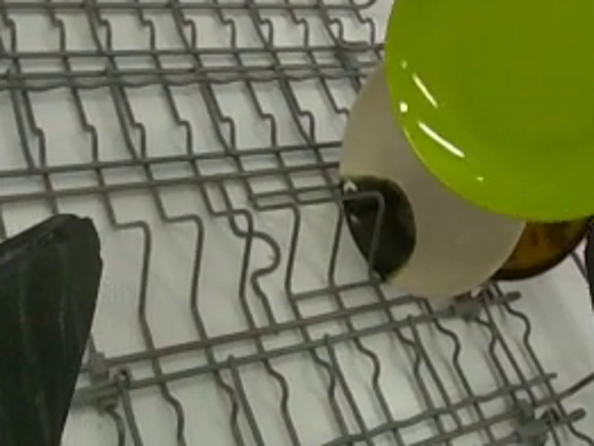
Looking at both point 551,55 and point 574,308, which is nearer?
point 551,55

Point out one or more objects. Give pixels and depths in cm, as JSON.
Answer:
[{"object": "cream plate", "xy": [406, 224], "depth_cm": 53.4}]

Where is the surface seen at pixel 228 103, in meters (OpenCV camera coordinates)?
(-0.043, -0.078, 0.579)

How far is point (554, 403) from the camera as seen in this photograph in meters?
0.536

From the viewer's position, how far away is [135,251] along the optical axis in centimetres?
49.5

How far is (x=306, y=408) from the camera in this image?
18.79 inches

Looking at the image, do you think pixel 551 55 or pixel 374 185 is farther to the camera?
pixel 374 185

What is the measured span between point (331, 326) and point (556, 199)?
181 millimetres

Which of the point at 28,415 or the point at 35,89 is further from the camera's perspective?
the point at 35,89

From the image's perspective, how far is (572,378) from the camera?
0.554 m

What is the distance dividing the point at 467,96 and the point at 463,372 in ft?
0.641

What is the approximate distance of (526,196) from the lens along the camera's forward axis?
375mm

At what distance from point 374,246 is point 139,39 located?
205 millimetres

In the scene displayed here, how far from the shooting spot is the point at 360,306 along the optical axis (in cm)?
52.4

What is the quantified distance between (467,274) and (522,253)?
0.199ft

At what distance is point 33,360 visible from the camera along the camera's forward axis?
0.420 feet

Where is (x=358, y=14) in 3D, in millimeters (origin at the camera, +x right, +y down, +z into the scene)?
(48, -160, 674)

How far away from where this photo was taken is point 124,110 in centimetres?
54.5
